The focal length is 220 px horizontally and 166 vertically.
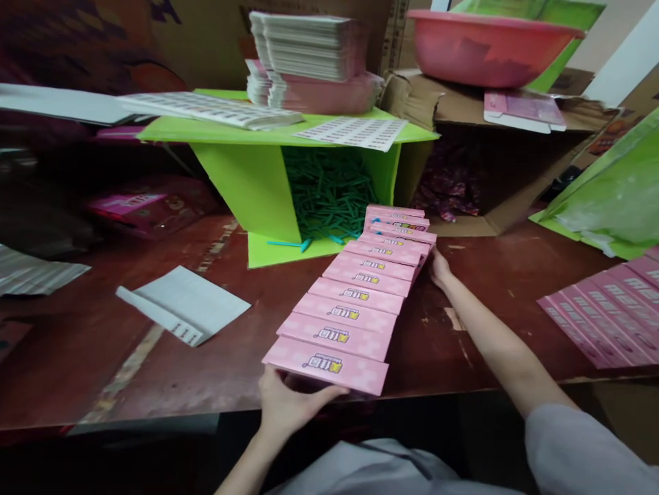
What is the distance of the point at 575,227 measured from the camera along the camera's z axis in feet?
1.873

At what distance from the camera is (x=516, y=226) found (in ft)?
2.145

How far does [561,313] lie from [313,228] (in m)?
0.677

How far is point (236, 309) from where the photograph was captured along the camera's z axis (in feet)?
1.655

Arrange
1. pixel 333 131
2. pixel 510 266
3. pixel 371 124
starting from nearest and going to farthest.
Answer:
1. pixel 333 131
2. pixel 371 124
3. pixel 510 266

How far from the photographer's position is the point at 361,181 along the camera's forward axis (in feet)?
2.405

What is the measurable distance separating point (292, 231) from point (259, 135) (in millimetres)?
296

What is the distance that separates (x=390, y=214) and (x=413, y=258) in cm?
16.0

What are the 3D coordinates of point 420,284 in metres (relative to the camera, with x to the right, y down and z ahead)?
(0.217, 0.117, 0.492)

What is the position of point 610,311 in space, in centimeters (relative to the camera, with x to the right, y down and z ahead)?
(50.6, 15.5, 29.5)

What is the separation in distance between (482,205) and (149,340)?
0.992 meters

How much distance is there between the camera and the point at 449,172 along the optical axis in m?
0.713

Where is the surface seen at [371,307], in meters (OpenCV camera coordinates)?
(0.056, 0.106, 0.287)

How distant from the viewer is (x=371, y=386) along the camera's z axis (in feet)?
0.712

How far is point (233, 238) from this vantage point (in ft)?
2.267

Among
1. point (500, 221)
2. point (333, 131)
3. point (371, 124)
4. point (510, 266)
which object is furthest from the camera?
point (500, 221)

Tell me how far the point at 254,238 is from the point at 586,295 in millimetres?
796

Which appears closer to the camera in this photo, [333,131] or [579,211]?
[333,131]

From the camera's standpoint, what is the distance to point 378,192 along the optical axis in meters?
0.717

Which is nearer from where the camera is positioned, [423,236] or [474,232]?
[423,236]

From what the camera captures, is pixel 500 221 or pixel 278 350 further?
pixel 500 221

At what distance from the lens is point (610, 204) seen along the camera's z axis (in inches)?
19.20

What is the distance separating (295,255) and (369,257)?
0.293 metres
